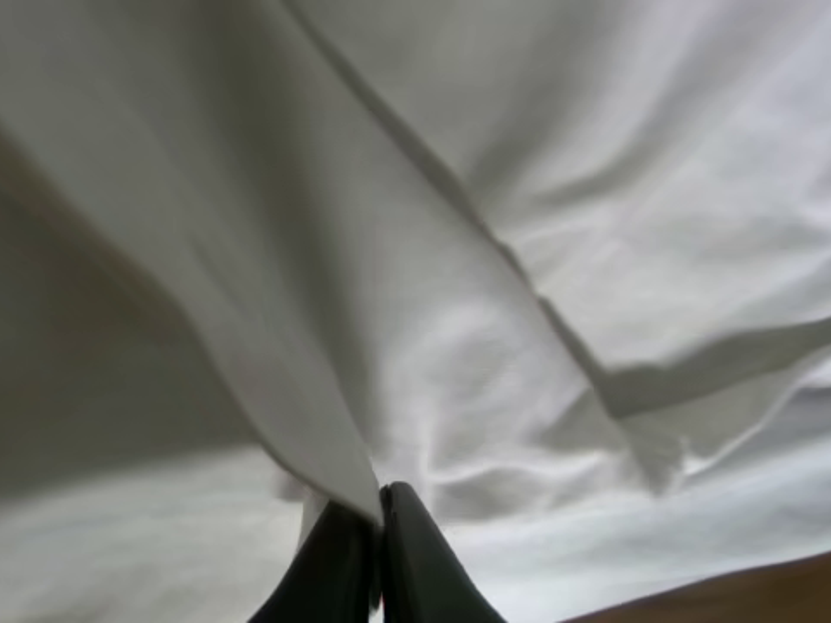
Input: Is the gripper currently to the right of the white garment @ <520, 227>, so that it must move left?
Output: no
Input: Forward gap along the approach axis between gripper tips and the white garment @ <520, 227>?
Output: about 2.9cm
